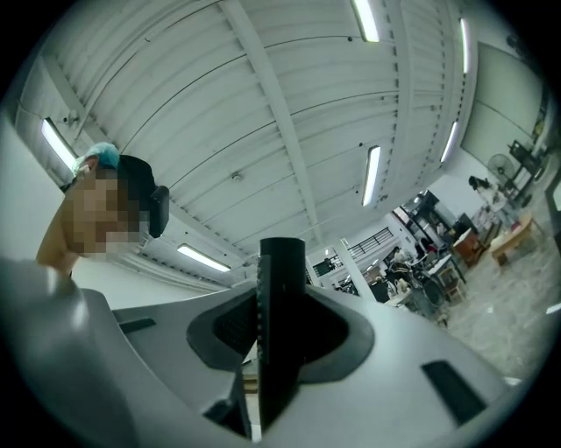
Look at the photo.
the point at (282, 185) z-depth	5.9 feet
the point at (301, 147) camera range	4.7 feet
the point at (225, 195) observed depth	5.4 feet
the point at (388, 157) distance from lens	6.2 feet
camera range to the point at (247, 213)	6.5 feet
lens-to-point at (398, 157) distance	5.8 feet
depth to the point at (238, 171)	4.8 feet
